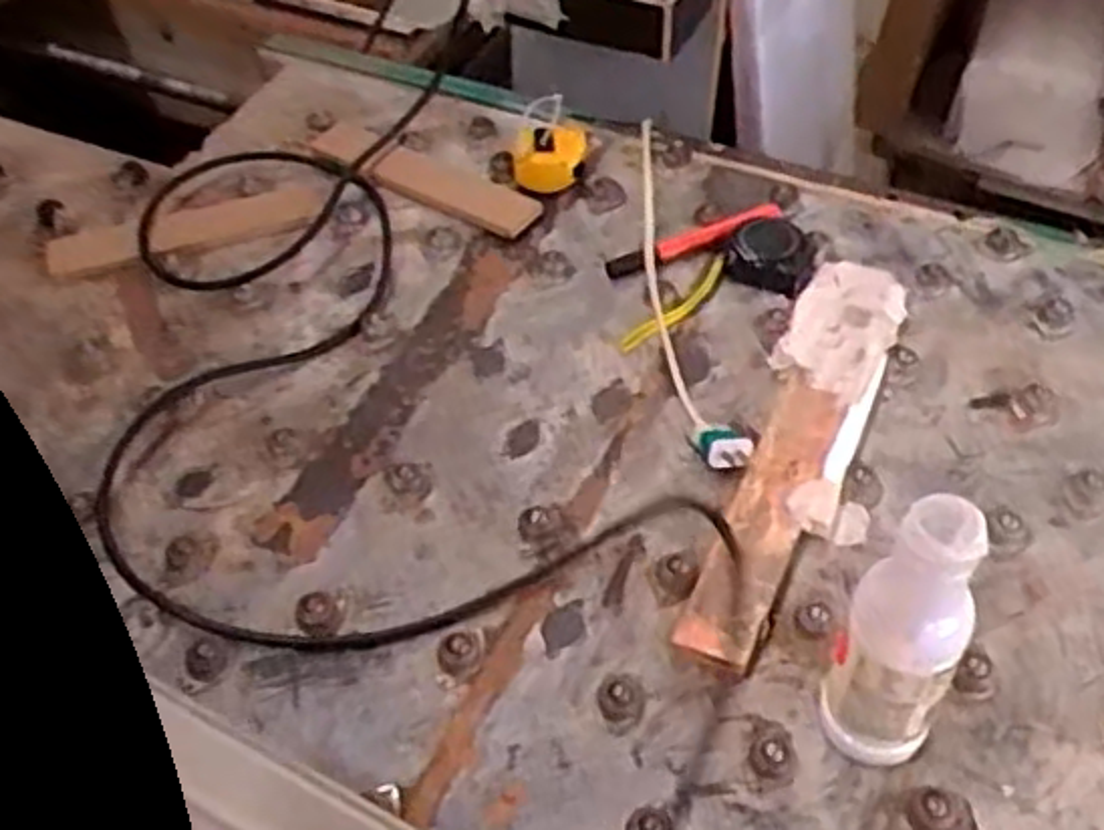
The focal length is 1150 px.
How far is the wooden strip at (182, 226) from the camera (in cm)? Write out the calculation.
Edge pixels: (45, 261), (321, 202)
Physical size ≈ 24.3 cm
Size in pixels = √((321 - 45)² + (261 - 202)²) = 282 px
Distance = focal length · physical size / size in pixels = 1150 · 24.3 / 282 = 99.1 cm
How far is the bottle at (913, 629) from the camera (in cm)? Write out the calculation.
Edge pixels: (966, 498), (847, 757)
Physical size ≈ 15.0 cm
Size in pixels = √((966 - 847)² + (757 - 498)²) = 285 px
Distance = focal length · physical size / size in pixels = 1150 · 15.0 / 285 = 60.5 cm
